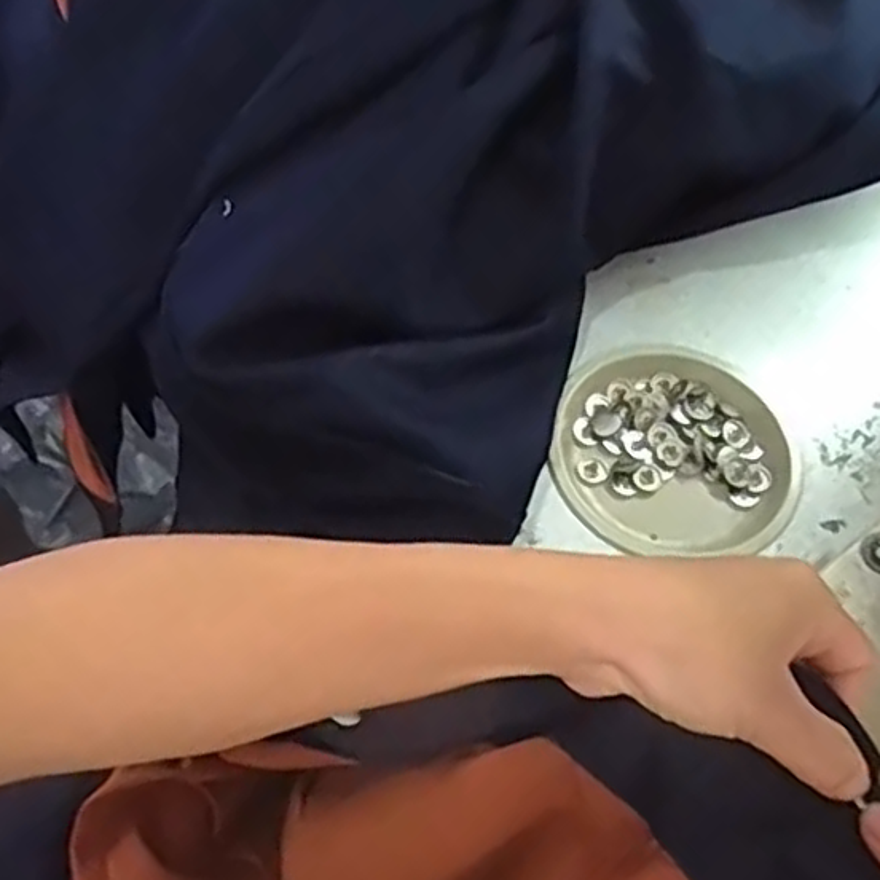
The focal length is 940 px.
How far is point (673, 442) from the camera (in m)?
0.46
